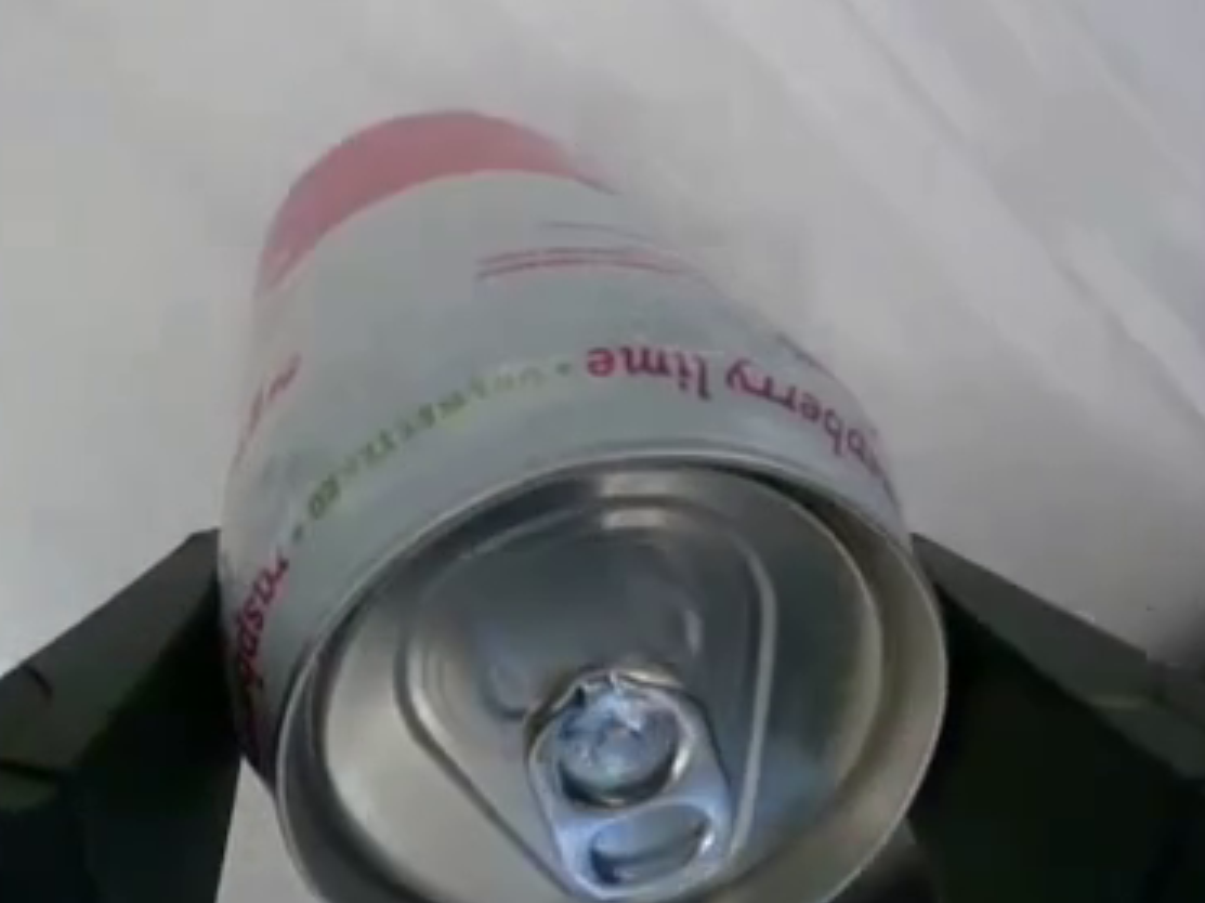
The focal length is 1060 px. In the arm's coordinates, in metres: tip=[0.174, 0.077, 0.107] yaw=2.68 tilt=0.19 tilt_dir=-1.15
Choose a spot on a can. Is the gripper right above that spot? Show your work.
Can: at (583, 622)
Going straight down, the gripper lands at: (570, 594)
Offset right in the picture: about 0.002 m
Offset up in the picture: about 0.008 m (as if seen from straight overhead; perspective puts the point's pixel below the landing spot)
Picture right, in the arm's axes = (cos(yaw), sin(yaw)) = (cos(2.68), sin(2.68)) = (-0.895, 0.445)
Picture up, in the arm's axes = (-sin(yaw), cos(yaw)) = (-0.445, -0.895)
Move = offset right * picture right + offset up * picture up = 0.002 * (-0.895, 0.445) + 0.008 * (-0.445, -0.895) = (-0.005, -0.006) m
Target = tip + move = (0.174, 0.077) + (-0.005, -0.006) = (0.169, 0.071) m
Length of the move = sqrt((-0.005)^2 + (-0.006)^2) = 0.008 m
Lined up (within 0.02 m)? 0.008 < 0.02, so yes
